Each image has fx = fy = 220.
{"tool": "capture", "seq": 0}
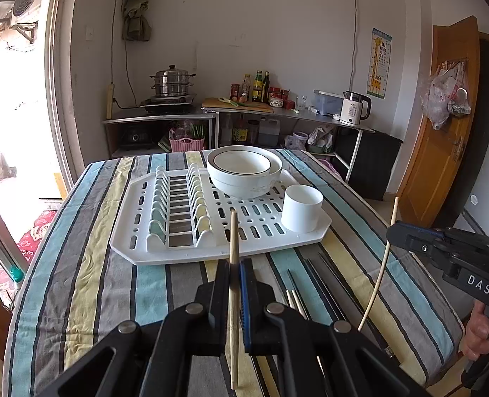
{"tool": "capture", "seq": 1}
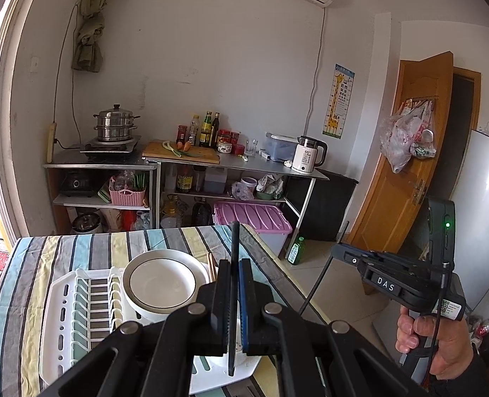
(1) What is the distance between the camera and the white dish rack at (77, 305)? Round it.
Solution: ~28 centimeters
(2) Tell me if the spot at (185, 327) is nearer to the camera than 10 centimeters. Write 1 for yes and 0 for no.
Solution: 1
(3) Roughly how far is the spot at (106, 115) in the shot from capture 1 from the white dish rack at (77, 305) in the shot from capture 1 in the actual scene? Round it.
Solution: ~112 centimeters
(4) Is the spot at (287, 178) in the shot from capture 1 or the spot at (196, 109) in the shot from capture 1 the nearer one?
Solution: the spot at (196, 109) in the shot from capture 1
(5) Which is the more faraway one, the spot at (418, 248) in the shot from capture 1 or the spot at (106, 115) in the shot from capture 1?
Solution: the spot at (418, 248) in the shot from capture 1
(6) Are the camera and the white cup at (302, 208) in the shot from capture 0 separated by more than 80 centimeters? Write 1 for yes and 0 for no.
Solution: 0
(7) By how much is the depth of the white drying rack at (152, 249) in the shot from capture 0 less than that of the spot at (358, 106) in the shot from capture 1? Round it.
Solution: 148 centimeters
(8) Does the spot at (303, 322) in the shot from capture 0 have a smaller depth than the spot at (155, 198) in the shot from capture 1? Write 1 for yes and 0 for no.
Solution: 1
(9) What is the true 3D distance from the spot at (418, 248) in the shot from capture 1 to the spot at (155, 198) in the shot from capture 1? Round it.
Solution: ~299 centimeters
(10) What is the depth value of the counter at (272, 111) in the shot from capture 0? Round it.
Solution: ~125 centimeters
